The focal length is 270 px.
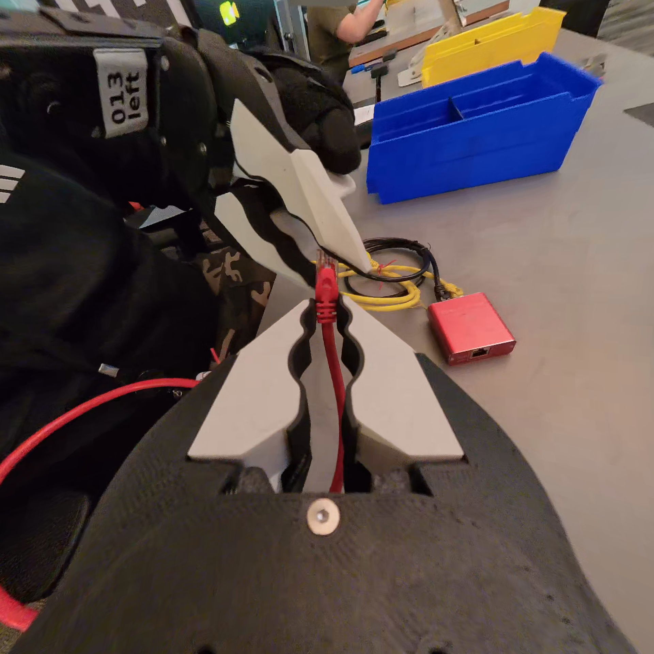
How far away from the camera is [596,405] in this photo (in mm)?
215

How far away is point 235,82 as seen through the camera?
0.420 feet

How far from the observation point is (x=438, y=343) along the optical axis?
0.29 m

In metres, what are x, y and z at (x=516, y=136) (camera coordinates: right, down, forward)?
(0.261, -0.262, 0.377)

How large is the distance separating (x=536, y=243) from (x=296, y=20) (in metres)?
1.85

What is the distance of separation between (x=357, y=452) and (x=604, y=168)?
55.7 centimetres

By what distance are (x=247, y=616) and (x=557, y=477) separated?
0.796 feet

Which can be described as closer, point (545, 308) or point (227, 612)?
point (227, 612)

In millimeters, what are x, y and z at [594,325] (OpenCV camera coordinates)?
(248, -2, 254)

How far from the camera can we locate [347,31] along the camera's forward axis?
1631 millimetres

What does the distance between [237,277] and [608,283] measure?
472 mm

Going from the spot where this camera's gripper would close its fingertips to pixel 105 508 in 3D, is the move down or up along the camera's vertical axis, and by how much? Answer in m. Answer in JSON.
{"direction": "down", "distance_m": 0.050}

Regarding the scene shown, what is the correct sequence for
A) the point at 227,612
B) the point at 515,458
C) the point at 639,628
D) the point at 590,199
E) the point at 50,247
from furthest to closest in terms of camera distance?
the point at 590,199, the point at 50,247, the point at 639,628, the point at 515,458, the point at 227,612

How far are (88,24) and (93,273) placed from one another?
0.20m

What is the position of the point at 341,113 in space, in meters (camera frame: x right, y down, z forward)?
(0.009, -0.126, 0.162)

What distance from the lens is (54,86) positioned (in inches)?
4.52

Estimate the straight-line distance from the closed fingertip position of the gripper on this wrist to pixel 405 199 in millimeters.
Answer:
406

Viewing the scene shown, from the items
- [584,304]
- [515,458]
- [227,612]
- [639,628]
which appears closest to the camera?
[227,612]

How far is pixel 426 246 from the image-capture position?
38.8 cm

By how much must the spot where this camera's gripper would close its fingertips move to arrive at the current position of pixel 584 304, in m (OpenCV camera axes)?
(0.253, -0.007, 0.117)

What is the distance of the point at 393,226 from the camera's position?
443mm

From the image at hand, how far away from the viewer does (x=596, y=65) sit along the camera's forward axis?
58.1 cm

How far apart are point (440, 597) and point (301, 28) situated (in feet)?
6.79

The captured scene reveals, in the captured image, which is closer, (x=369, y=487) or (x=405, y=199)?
(x=369, y=487)

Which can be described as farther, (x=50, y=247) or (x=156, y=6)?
(x=156, y=6)

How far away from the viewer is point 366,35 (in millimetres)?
1667

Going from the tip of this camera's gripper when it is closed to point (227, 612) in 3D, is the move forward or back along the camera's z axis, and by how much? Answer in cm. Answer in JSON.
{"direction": "back", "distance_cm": 11.3}
